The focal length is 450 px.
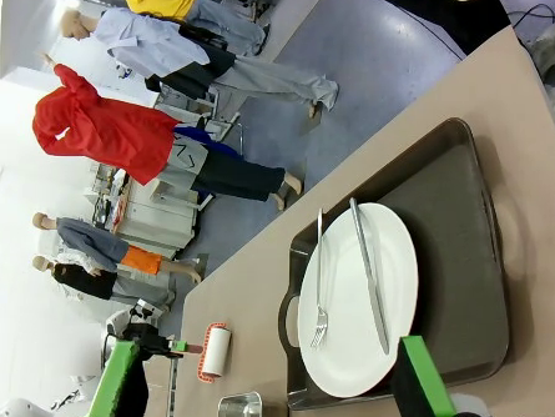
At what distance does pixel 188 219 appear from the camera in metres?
5.075

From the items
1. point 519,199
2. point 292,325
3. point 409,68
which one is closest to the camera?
point 519,199

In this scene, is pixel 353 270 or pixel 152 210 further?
pixel 152 210

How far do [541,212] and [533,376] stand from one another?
0.152 metres

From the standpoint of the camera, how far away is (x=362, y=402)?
1.735 feet

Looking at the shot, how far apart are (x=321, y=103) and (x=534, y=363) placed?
2.480 meters

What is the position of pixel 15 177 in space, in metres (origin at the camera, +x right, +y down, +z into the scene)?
(-3.326, -0.423, 5.084)

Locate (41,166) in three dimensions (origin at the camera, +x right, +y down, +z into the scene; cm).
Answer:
(-291.8, -54.6, 507.8)

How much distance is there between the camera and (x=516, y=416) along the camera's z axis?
0.336 metres

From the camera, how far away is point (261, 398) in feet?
2.161

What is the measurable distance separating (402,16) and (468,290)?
2106mm

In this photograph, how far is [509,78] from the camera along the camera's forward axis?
1.489 ft

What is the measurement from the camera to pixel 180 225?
5034mm

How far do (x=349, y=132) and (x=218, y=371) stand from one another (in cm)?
168.4

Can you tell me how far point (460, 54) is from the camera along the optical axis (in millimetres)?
1697

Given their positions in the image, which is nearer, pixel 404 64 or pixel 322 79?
pixel 404 64

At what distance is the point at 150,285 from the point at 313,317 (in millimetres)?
5333

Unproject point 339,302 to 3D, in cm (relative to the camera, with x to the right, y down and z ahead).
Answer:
(8.7, 13.0, 61.4)

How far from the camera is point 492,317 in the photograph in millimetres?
397

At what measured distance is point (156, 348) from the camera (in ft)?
3.208

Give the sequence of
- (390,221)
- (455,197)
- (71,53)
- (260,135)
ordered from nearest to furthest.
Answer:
1. (455,197)
2. (390,221)
3. (260,135)
4. (71,53)

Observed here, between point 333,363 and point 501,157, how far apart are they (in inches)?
13.42
